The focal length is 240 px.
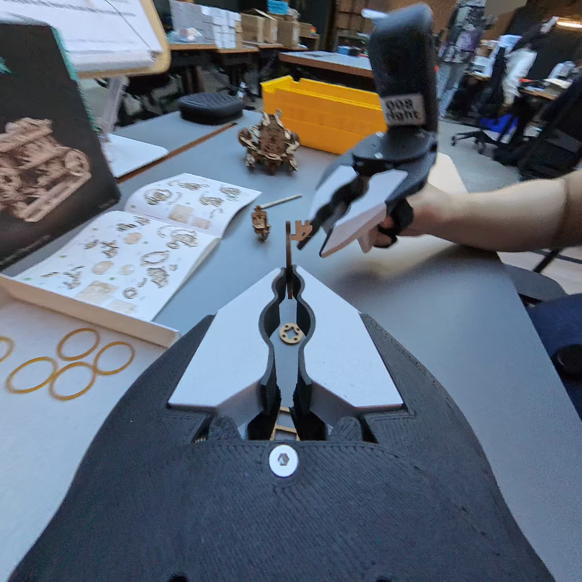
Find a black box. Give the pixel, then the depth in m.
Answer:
(41,151), 0.238 m

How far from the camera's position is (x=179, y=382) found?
0.071m

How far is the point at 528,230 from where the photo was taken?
0.324 meters

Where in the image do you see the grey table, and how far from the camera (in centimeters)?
[393, 315], 26.0 centimeters

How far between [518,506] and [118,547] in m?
0.234

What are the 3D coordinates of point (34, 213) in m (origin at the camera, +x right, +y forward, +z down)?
(-0.261, 0.249, -0.079)

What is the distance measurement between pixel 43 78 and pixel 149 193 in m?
0.133

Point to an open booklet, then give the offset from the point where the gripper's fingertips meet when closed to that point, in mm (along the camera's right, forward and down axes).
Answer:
[142,245], offset (-167, 122, -37)

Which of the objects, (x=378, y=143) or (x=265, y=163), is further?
(x=265, y=163)

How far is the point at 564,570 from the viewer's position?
0.460ft

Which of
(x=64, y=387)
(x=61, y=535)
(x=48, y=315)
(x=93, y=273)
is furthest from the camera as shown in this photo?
(x=93, y=273)

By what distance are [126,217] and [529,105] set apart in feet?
16.127

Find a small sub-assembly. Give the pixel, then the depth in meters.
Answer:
(261, 222), 0.319 meters

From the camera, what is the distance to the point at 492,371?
8.91 inches

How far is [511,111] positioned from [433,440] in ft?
17.176

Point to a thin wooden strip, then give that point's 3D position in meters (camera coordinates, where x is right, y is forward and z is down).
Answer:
[288,248], at (-0.002, 0.143, -0.025)

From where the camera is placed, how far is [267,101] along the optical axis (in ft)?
1.802

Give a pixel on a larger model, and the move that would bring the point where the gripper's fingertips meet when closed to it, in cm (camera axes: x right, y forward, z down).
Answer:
(269, 143), offset (-3.8, 28.8, -25.2)

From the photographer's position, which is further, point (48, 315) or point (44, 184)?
point (44, 184)

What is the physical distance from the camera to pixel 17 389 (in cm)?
17.1

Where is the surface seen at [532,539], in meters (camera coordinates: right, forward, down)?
(0.147, 0.148, 0.151)

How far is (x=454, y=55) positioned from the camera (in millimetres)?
1691

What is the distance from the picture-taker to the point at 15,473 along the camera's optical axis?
0.142 m
